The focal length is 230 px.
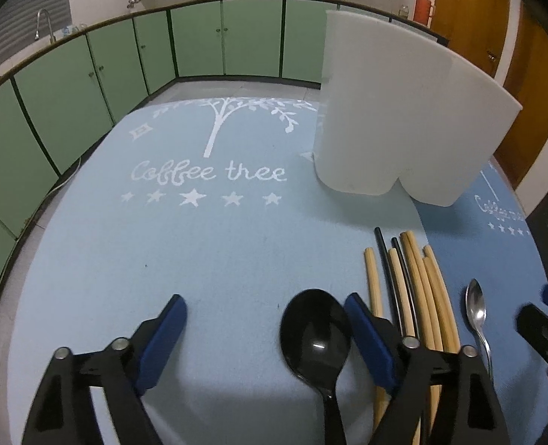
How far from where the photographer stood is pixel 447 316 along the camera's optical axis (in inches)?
4.18

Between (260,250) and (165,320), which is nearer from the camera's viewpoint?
(165,320)

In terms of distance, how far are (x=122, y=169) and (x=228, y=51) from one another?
1.83 meters

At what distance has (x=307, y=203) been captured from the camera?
157mm

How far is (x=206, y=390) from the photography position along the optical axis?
86mm

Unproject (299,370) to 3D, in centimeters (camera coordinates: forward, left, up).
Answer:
(8.8, -1.2, -6.7)

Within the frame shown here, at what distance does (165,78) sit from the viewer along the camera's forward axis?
1.50m

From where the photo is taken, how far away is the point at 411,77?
0.08m

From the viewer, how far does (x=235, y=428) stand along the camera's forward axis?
75mm

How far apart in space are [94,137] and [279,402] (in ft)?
5.03

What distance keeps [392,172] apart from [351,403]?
5.92 inches

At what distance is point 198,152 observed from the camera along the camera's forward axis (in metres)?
0.19

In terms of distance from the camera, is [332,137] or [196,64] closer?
[332,137]

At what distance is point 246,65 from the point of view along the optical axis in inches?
60.01

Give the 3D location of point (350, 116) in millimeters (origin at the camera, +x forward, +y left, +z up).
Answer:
(117, -44, 61)

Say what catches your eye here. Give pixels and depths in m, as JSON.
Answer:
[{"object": "black spoon", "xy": [316, 344], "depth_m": 0.093}, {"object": "desk", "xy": [197, 263], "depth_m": 0.127}]

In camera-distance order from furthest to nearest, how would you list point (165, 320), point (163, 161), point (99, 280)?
1. point (163, 161)
2. point (99, 280)
3. point (165, 320)

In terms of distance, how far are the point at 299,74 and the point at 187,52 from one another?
0.96 meters
